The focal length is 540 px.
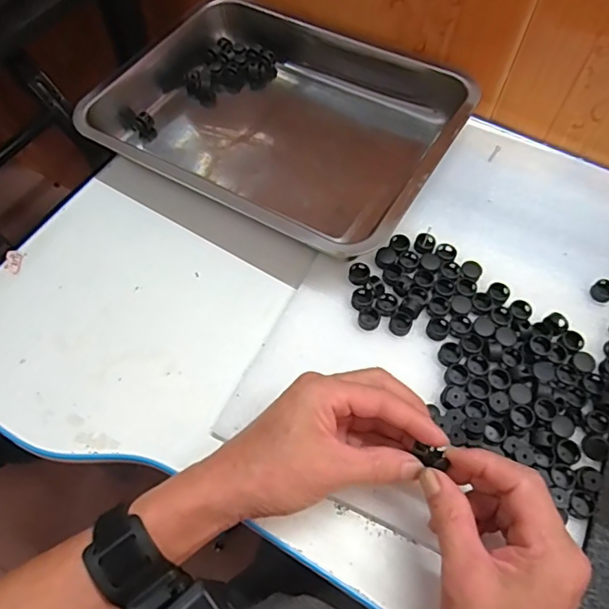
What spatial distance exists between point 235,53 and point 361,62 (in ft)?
0.44

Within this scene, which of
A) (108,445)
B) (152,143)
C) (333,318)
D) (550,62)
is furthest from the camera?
(152,143)

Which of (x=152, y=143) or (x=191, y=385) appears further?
(x=152, y=143)

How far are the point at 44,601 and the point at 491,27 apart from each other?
0.55 metres

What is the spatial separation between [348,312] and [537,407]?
152 millimetres

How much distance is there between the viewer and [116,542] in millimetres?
294

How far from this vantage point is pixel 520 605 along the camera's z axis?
0.27m

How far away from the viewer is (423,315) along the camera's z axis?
1.380 feet

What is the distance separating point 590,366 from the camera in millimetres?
404

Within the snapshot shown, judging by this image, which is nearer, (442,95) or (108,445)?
(108,445)

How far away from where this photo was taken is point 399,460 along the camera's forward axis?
0.33 meters

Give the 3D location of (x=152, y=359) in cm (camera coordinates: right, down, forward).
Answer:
(-11.9, 4.3, 41.7)

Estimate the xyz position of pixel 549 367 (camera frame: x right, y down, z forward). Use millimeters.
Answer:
(181, 47, 401)

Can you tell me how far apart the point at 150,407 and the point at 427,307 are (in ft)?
0.74

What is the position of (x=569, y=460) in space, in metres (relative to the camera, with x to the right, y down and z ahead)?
(0.181, 0.107, 0.371)

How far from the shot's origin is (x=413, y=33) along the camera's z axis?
52.1cm

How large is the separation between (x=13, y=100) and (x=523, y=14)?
122.4 centimetres

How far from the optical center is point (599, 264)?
1.497 feet

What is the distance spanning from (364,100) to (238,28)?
16.4cm

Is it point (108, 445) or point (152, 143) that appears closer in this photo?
point (108, 445)

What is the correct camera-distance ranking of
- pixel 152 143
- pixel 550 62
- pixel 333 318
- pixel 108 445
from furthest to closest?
pixel 152 143
pixel 550 62
pixel 333 318
pixel 108 445

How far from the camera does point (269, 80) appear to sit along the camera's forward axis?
22.73 inches

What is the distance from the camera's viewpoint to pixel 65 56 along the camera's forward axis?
2.505 feet
